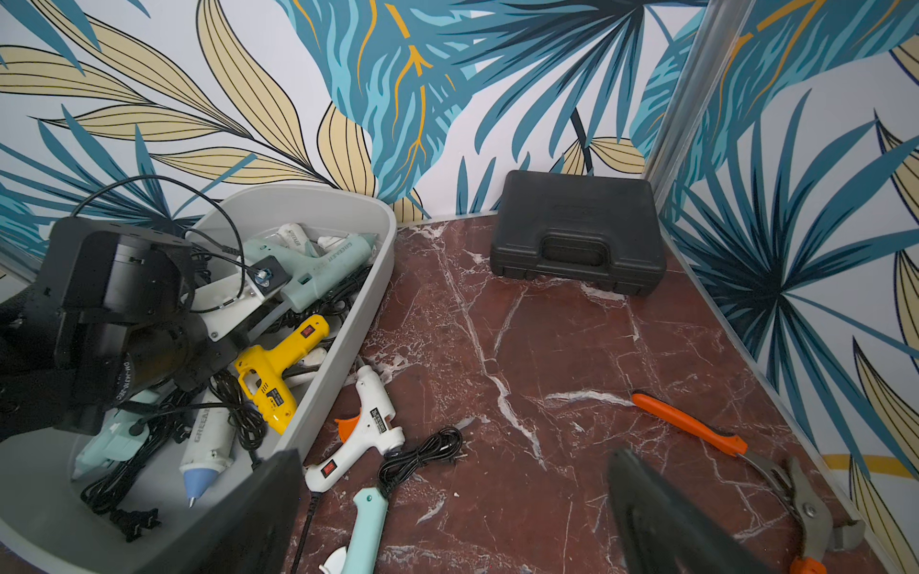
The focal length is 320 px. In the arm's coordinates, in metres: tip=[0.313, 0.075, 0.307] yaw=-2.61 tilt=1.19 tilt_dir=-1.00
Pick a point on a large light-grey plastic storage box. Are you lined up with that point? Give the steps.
Large light-grey plastic storage box: at (68, 541)
Where the gripper would land if lowered vertically: (480, 552)
Offset right in the picture ≈ -0.376 m
Offset up in the picture ≈ 0.000 m
Picture right, in the arm's axes = (cos(yaw), sin(yaw)) = (cos(-2.61), sin(-2.61)) = (-0.862, -0.507)
Picture up, in the arm's axes = (-sin(yaw), cos(yaw)) = (0.507, -0.862)
Move = offset right · picture right + offset up · picture up = -0.376 · (-0.862, -0.507) + 0.000 · (0.507, -0.862) = (0.324, 0.191) m
New position = tip + move = (0.313, 0.075) + (0.324, 0.191) = (0.637, 0.266) m
Length of the move = √(0.324² + 0.191²) = 0.376 m
Lined up (within 0.02 m)? 0.376 ≥ 0.02, so no
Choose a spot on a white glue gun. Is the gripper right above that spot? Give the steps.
White glue gun: at (365, 431)
Where the gripper would land if lowered vertically: (480, 552)
Offset right in the picture ≈ -0.127 m
Offset up in the picture ≈ 0.100 m
Picture right, in the arm's axes = (cos(yaw), sin(yaw)) = (cos(-2.61), sin(-2.61)) = (-0.862, -0.507)
Picture up, in the arm's axes = (-sin(yaw), cos(yaw)) = (0.507, -0.862)
Move = offset right · picture right + offset up · picture up = -0.127 · (-0.862, -0.507) + 0.100 · (0.507, -0.862) = (0.160, -0.022) m
New position = tip + move = (0.313, 0.075) + (0.160, -0.022) = (0.473, 0.053) m
Length of the move = √(0.160² + (-0.022)²) = 0.162 m
Lined up (within 0.02 m)? 0.162 ≥ 0.02, so no
